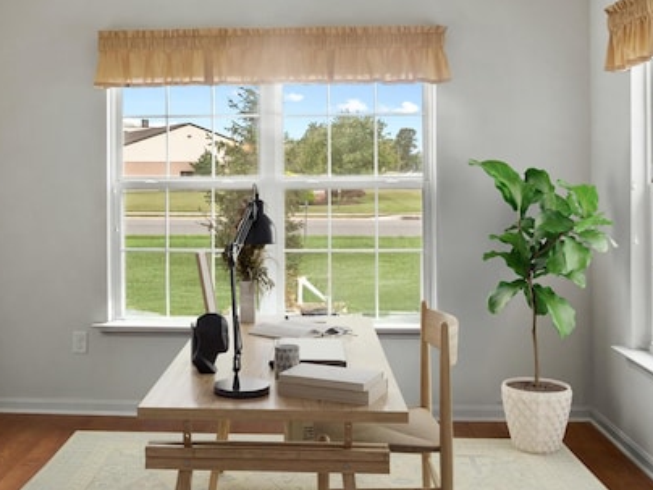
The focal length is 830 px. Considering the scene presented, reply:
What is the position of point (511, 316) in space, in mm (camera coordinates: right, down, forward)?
(1077, 413, 4976)

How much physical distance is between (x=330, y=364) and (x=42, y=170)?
2708 millimetres

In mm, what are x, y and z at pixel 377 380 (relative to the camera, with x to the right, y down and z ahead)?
(154, 417, 2596)

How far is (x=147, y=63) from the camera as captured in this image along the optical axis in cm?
470

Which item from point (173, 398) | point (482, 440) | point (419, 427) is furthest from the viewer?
point (482, 440)

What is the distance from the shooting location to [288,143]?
195 inches

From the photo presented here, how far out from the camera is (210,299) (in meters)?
3.79

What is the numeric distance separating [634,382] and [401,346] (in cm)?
126

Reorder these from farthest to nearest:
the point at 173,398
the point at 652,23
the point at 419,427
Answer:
the point at 652,23 > the point at 419,427 > the point at 173,398

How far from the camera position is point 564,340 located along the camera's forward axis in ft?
16.4

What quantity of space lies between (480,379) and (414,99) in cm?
169

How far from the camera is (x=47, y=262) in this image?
4887 millimetres

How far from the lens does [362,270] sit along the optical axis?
4998mm

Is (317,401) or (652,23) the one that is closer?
(317,401)

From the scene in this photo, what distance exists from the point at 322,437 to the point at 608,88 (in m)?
2.71

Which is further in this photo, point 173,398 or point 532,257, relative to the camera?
point 532,257

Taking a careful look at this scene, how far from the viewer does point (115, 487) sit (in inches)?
149

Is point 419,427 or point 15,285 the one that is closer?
point 419,427

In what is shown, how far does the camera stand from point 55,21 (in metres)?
4.78

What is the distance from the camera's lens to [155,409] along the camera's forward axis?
7.93 feet

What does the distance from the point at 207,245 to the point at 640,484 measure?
263cm

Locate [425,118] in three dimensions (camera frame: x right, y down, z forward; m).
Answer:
(0.59, -0.75, 4.94)

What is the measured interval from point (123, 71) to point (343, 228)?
1.59 metres
